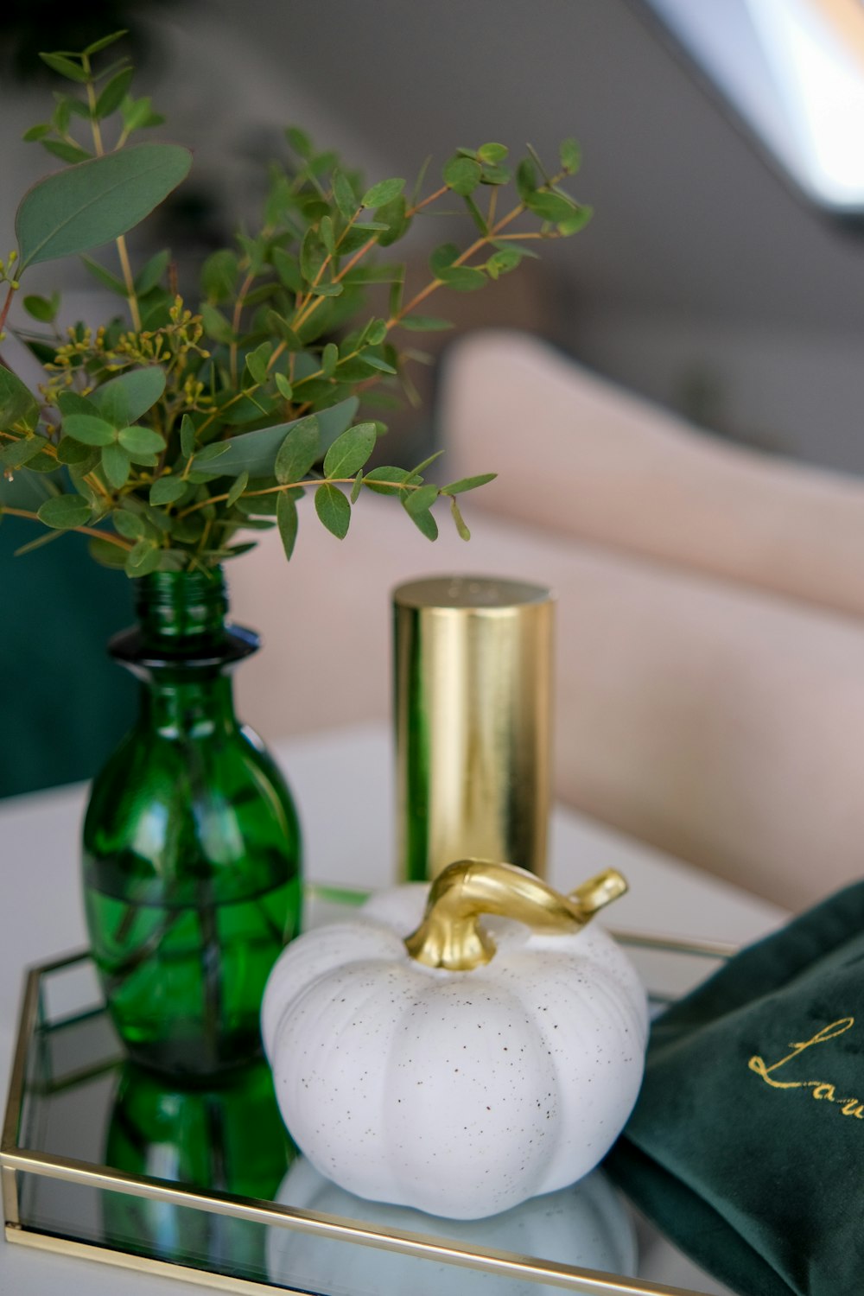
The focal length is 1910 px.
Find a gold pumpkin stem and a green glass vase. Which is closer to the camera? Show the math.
Gold pumpkin stem: at (501, 898), depth ~ 60.3 cm
Green glass vase: at (188, 842), depth ~ 66.8 cm
Compare the depths: 60.3 < 66.8
Answer: gold pumpkin stem
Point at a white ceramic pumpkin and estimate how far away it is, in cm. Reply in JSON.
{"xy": [459, 1042], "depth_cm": 58.1}
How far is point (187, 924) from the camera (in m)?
0.671
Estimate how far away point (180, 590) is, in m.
0.646
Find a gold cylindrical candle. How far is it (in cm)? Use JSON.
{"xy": [472, 721], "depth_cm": 72.2}
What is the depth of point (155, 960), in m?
0.674
